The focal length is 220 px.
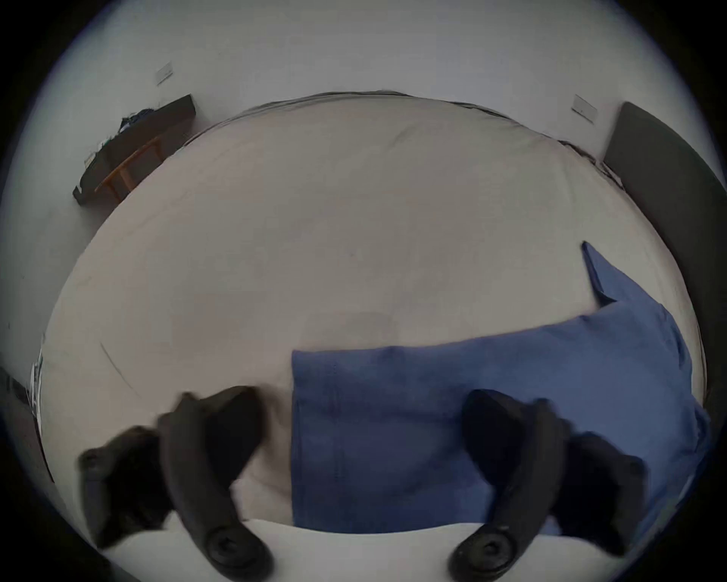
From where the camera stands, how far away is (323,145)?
0.252 metres

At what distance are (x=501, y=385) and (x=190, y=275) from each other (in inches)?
8.53

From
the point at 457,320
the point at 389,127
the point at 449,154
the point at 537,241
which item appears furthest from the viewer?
the point at 389,127

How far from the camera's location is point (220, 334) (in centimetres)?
10.6

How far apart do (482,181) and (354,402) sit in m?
0.244

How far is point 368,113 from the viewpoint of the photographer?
0.385 metres

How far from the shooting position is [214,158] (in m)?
0.290

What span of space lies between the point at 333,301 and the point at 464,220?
122 mm

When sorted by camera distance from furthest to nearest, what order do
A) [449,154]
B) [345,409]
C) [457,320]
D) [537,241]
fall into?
[449,154], [537,241], [457,320], [345,409]

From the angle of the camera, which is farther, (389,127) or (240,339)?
(389,127)

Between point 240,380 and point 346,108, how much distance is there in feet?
2.030

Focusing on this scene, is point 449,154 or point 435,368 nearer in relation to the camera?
point 435,368

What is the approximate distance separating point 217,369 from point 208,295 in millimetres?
54

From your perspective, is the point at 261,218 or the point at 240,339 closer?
the point at 240,339

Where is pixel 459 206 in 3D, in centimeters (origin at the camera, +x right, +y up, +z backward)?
(8.2, 7.4, -16.5)

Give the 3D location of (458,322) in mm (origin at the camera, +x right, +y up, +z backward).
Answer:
(51, -16, -108)

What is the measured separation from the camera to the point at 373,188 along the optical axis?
180 mm

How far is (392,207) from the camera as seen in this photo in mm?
162

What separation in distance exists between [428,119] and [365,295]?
47.7 centimetres

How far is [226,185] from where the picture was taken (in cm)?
20.7

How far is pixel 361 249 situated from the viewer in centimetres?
13.7

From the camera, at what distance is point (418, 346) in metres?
0.101

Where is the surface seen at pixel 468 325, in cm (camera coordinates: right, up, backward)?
(5.6, -1.8, -10.6)
